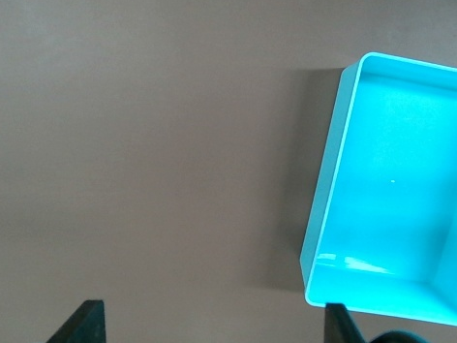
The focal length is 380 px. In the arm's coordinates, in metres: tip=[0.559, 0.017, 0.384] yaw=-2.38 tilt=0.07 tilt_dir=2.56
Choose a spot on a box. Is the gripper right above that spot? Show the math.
Box: at (327, 182)
Spot straight below the gripper: (227, 165)
Gap right in the image ≈ 0.127 m
Gap up in the image ≈ -0.012 m
Image right, in the arm's axes = (cos(yaw), sin(yaw)) = (cos(-2.38), sin(-2.38)) = (-0.724, -0.690)
Image up, in the arm's axes = (-sin(yaw), cos(yaw)) = (0.690, -0.724)
Move = gap right · image right + gap up · image up = 0.127 · (-0.724, -0.690) + (-0.012) · (0.690, -0.724) = (-0.100, -0.079) m
Goal = tip + move = (0.559, 0.017) + (-0.100, -0.079) = (0.459, -0.062) m
Distance to move = √((-0.100)² + (-0.079)²) = 0.127 m
Lined up (within 0.02 m)? 0.127 ≥ 0.02, so no
